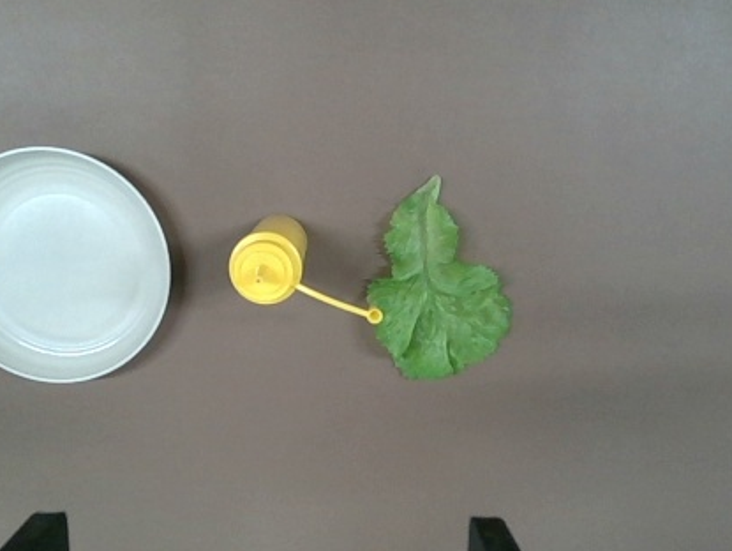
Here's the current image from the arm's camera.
The spot at pixel column 246, row 488 closer than 960 millimetres to the lens? (Y/N) -> Y
In this picture, how far from the camera is the spot at pixel column 630, row 246? A rough figure will do. Tell me briefly. -> About 596 millimetres from the camera.
Does the spot at pixel column 699, row 498 lie beyond 480 millimetres of the camera? (Y/N) -> Y
Depth reading at the spot at pixel column 224, row 445? A rough figure will do. Tell me briefly. -> Looks like 609 millimetres.
Camera-to-spot at pixel column 390, row 251 range? A rough figure will do. Tell me briefly. -> About 571 millimetres from the camera.
Range to the spot at pixel column 401, row 140? A rough figure will do. Tell me briefly. -> 568 millimetres, roughly.
Compute the norm of the vector from the spot at pixel column 246, row 488 to the spot at pixel column 401, row 140. A rough figure will do. Tell me briefly. -> ~340 millimetres
The spot at pixel column 433, row 147 is how far from the camera? A rough figure will do. Answer in a sentence. -> It's roughly 571 millimetres from the lens.
